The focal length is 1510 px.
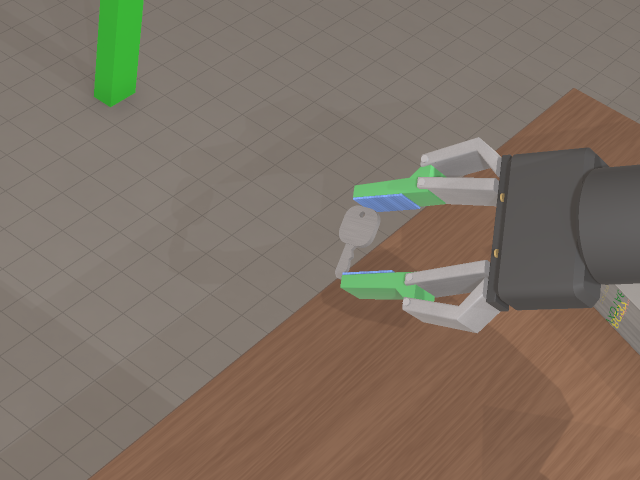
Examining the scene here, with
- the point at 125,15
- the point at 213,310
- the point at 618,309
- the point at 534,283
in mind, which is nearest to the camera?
the point at 534,283

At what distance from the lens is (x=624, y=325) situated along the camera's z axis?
121.0cm

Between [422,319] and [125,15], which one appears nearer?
[422,319]

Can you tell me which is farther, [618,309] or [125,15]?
[125,15]

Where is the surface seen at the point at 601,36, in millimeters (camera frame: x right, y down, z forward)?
(496, -359, 2662)

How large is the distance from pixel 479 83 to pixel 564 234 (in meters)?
1.690

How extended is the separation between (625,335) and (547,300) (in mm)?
395

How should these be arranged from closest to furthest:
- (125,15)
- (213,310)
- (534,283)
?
1. (534,283)
2. (213,310)
3. (125,15)

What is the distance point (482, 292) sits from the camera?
33.59 inches

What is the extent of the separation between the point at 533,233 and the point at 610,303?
0.393 m

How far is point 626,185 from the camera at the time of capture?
2.649 feet

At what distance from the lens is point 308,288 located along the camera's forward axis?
208.0 cm

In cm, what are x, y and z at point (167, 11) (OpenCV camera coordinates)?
(-25.4, -38.0, 251.4)

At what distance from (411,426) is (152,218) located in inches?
42.54

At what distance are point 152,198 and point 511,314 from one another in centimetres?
103.5

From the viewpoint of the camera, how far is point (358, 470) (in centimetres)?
107.4

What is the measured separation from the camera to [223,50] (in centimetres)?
245.7

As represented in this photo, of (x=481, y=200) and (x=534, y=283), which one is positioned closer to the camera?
(x=534, y=283)

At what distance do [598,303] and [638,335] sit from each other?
0.048 m

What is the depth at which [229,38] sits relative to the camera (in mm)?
2484

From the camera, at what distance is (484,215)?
4.274 feet

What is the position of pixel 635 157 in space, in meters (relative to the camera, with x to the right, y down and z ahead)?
(0.292, -0.076, 1.397)

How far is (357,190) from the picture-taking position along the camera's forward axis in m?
0.928
